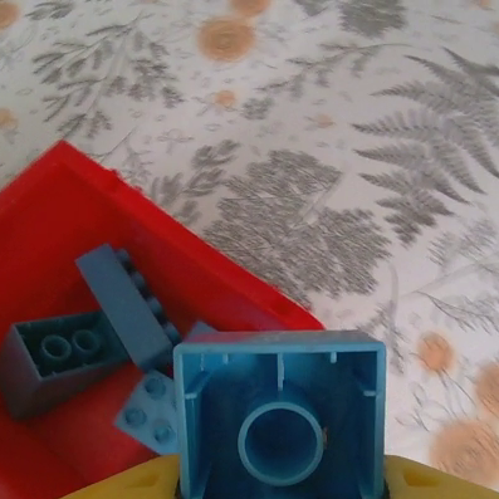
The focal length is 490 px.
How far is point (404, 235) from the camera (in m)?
0.29
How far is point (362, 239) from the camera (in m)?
0.29
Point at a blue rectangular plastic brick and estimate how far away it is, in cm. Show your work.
Pixel: (283, 409)
Endpoints: (181, 467), (382, 467)
Size in the image = 382 - 181 = 201 px
Physical size ~ 3.0 cm
Distance = focal length * physical size / size in the image = 490 * 3.0 / 201 = 7.3 cm
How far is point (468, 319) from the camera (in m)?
0.27
